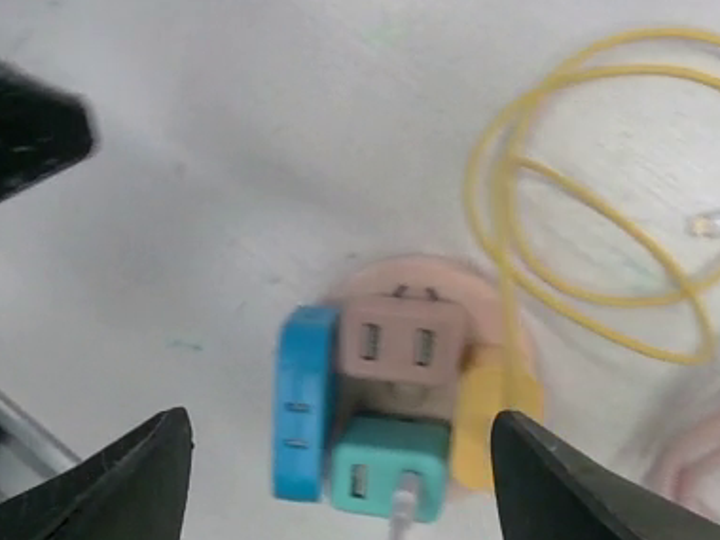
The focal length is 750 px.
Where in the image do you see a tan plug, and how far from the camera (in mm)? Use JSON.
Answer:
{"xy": [396, 340], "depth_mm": 247}

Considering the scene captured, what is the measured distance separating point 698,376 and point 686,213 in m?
0.065

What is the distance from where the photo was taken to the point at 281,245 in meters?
0.327

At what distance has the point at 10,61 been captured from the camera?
344 millimetres

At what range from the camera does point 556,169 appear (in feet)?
0.993

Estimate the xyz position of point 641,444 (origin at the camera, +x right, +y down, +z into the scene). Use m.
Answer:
(0.117, 0.072, 0.305)

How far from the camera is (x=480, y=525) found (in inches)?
12.64

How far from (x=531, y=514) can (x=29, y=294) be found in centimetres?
30.2

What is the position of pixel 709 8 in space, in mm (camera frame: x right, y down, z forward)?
(130, -97, 288)

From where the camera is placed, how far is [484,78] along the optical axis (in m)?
0.305

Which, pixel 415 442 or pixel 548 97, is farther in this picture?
pixel 548 97

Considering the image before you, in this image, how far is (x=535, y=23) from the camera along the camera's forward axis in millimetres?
300

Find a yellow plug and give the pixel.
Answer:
(493, 410)

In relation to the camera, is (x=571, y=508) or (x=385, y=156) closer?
(x=571, y=508)

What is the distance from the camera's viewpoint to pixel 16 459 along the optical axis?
0.361 meters

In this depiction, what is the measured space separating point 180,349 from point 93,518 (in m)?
0.255

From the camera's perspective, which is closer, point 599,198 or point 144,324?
point 599,198

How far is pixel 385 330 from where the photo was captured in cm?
24.7

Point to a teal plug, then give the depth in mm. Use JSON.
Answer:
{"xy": [389, 465], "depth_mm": 249}
